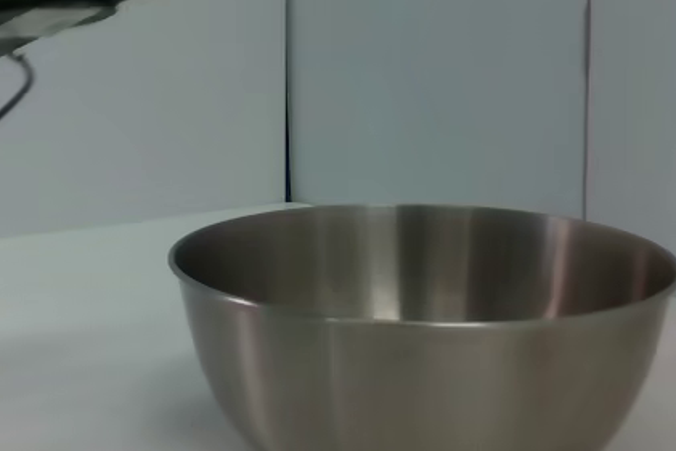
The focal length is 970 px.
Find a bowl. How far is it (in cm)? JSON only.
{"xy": [424, 345], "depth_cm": 34.4}
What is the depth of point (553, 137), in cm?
76.2
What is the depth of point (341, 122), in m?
1.001
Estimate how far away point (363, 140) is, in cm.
97.4
